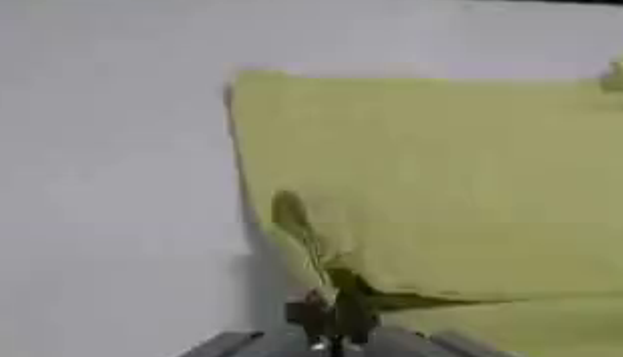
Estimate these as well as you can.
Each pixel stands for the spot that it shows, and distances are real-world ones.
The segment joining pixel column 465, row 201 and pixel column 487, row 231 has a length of 0.025 m.
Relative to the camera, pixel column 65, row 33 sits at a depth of 0.473 m.
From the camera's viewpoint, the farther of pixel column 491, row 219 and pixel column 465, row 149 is pixel column 465, row 149.
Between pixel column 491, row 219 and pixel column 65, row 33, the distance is 0.331 m.
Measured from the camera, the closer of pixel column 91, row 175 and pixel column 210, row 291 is pixel column 210, row 291.
